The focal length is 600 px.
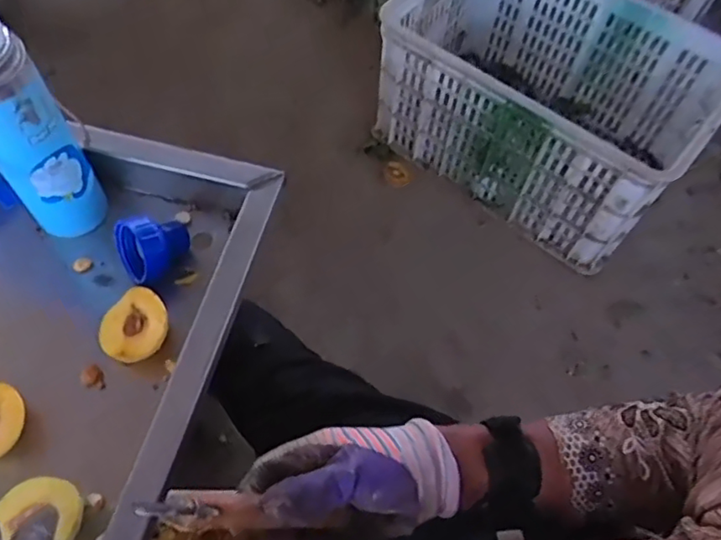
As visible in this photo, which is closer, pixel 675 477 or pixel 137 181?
pixel 675 477

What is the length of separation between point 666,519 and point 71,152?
55.4 cm

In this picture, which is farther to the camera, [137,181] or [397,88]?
[397,88]

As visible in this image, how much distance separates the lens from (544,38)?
53.54 inches

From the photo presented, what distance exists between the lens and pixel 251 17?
5.148 ft

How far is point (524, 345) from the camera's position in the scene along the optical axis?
1.184 m

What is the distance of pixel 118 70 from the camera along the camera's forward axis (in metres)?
1.433

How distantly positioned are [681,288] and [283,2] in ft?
3.937

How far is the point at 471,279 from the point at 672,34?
644 mm

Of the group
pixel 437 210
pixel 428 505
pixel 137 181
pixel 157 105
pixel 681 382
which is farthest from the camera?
pixel 157 105

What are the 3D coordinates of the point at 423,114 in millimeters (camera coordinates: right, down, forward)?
(121, -299, 1152)

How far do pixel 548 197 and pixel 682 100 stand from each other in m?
0.471

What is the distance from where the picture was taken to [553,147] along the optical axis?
3.311 feet

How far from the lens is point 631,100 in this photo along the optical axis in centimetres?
136.3

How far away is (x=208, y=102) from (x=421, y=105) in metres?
0.557

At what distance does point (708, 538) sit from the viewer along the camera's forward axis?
0.284 m

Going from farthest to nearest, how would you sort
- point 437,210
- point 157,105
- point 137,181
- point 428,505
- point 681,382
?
point 157,105, point 437,210, point 681,382, point 137,181, point 428,505

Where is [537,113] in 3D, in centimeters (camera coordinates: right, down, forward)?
(28.4, -25.1, 95.9)

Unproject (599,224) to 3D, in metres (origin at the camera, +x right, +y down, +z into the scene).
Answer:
(0.416, -0.079, 1.041)

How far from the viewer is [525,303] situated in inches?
45.57

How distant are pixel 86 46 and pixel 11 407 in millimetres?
1206

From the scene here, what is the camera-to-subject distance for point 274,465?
1.302ft

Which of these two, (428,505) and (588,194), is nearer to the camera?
(428,505)
